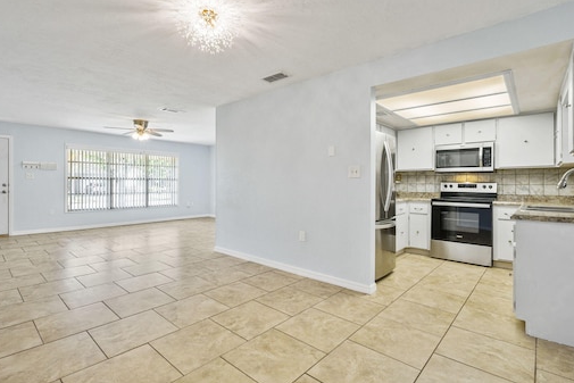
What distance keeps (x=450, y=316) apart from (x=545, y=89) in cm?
250

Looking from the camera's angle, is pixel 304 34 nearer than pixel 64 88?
Yes

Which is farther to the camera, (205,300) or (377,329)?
(205,300)

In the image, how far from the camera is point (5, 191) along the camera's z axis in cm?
579

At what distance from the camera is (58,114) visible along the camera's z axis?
16.9 ft

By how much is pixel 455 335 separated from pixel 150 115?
5.43 m

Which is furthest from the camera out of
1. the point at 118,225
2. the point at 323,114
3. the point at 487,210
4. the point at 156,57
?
the point at 118,225

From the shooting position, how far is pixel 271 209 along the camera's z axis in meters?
3.97

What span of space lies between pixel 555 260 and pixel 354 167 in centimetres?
172

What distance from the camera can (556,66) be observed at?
2.52 meters

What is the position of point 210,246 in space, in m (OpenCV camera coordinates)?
(-1.37, 0.96, 5.22)

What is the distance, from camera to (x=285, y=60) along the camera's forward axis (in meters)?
2.96

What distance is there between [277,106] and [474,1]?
2309 millimetres

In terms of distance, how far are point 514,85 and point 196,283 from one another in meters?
3.89

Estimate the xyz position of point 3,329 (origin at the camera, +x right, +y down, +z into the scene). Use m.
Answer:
(-2.20, 1.06, 2.23)

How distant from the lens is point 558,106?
3501 millimetres

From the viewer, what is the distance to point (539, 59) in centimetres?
239

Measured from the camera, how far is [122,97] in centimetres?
415

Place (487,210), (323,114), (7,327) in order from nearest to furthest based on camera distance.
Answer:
(7,327), (323,114), (487,210)

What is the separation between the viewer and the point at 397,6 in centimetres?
206

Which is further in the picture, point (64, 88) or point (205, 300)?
point (64, 88)

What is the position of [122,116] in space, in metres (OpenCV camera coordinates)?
(-3.11, -1.42, 5.37)

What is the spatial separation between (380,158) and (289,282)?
1.74 metres
